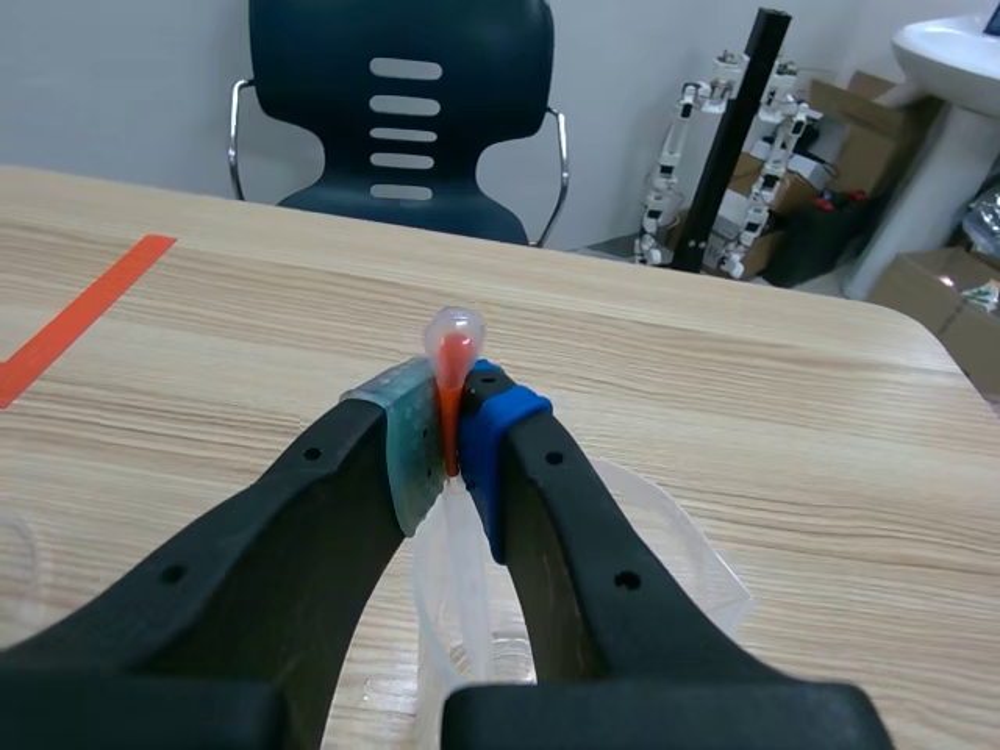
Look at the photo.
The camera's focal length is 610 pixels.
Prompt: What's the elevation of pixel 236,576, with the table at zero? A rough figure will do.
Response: Its height is 158 mm.

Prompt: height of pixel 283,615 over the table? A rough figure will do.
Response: It's 146 mm up.

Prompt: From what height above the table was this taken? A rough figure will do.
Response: It's 221 mm up.

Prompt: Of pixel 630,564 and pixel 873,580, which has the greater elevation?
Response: It's pixel 630,564.

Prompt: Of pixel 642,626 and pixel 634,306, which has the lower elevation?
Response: It's pixel 634,306.

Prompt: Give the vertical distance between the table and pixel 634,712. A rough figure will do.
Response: It's 177 mm up.

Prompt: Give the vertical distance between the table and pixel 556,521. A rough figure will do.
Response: Its height is 160 mm.

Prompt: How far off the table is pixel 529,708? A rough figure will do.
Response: Its height is 176 mm.

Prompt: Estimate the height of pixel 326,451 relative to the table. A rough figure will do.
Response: Its height is 152 mm.

